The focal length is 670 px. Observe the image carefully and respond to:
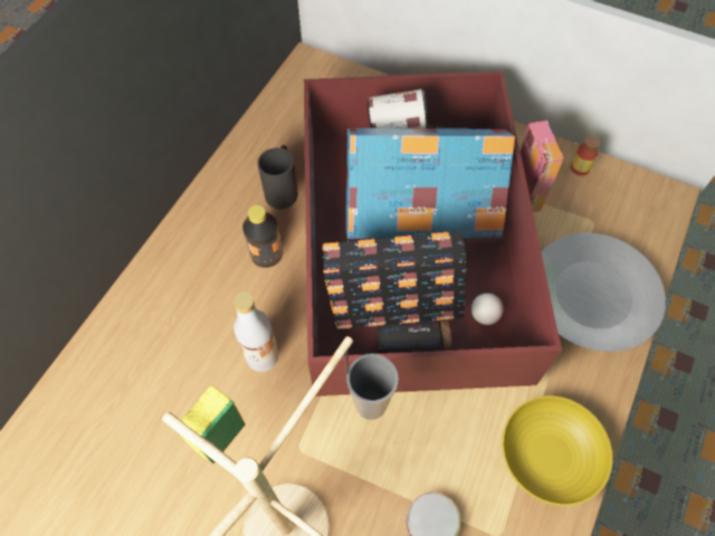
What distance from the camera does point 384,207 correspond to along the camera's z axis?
48.68 inches

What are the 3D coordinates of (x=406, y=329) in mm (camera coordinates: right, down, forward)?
(86, 110, 1181)

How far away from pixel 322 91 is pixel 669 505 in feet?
4.938

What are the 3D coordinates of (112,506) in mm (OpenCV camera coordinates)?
(-405, 394, 1103)

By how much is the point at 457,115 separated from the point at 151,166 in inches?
25.36

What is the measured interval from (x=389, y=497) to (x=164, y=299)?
56.0cm

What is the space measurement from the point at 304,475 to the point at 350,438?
3.89 inches

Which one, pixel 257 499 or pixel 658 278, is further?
pixel 658 278

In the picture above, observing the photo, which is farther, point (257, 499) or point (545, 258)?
point (545, 258)

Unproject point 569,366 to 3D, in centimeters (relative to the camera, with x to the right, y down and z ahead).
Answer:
(38.6, 18.0, 121.8)

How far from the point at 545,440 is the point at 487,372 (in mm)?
162

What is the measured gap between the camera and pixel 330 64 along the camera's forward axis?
1586 millimetres

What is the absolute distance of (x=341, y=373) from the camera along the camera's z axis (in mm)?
1094

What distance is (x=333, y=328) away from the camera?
4.108ft

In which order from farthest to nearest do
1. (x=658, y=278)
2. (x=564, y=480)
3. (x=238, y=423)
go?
(x=658, y=278), (x=564, y=480), (x=238, y=423)

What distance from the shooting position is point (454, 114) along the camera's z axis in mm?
1434

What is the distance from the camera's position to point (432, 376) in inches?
44.52

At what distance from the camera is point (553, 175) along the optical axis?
1.274m

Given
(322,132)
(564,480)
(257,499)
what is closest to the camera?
(257,499)

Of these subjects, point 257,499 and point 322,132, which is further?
point 322,132

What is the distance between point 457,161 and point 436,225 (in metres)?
0.126

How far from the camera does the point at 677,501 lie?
1.896 metres

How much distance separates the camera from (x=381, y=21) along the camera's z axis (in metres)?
1.476
